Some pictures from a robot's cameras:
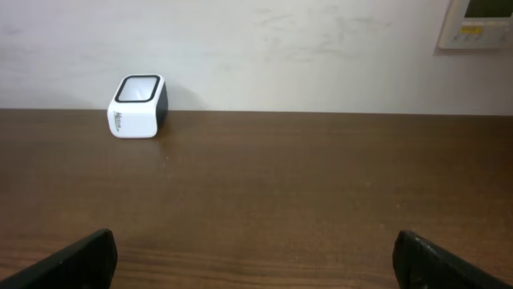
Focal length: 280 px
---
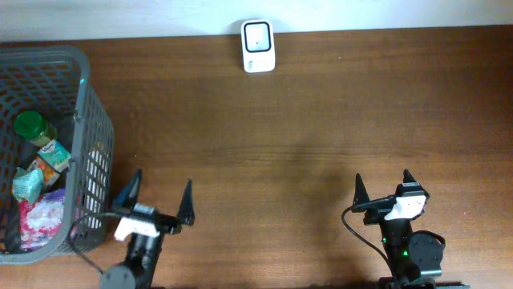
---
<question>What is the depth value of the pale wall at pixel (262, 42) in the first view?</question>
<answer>22.3 in</answer>
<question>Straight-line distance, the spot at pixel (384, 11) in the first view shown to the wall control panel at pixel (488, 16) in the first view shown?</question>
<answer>7.8 in</answer>
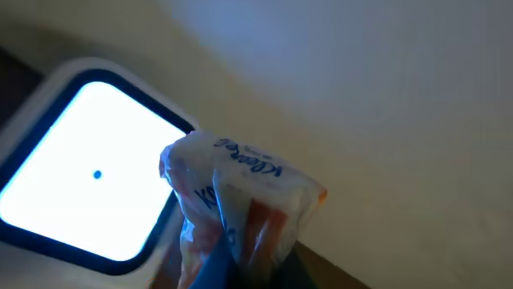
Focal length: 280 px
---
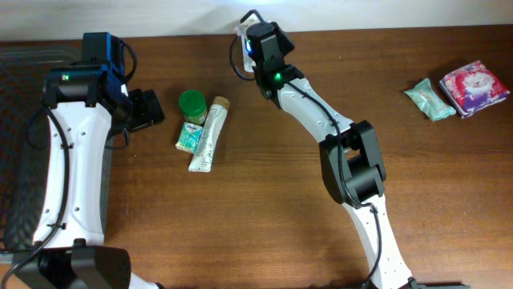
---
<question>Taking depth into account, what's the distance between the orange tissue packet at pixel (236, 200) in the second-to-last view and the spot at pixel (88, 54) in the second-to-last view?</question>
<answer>7.3 in</answer>
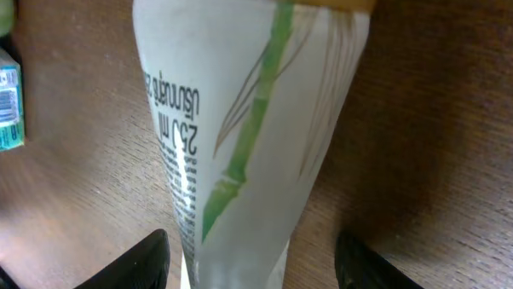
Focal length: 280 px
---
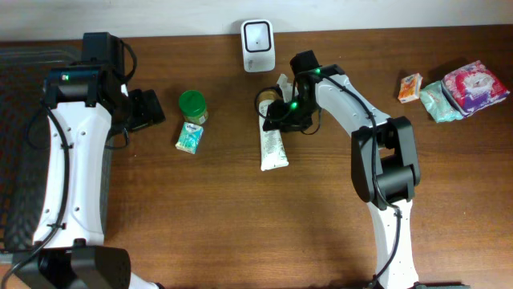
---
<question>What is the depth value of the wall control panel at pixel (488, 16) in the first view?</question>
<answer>20.9 in</answer>
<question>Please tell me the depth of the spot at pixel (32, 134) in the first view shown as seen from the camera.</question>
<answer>21.1 in</answer>
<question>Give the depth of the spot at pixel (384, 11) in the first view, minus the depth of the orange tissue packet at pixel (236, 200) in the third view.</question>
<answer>17.9 in</answer>
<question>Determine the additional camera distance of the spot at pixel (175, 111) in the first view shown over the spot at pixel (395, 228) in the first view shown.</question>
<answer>12.0 in</answer>
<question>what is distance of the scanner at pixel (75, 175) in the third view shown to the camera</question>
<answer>5.0 in</answer>
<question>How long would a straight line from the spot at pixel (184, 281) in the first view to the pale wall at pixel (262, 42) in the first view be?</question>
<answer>18.1 in</answer>
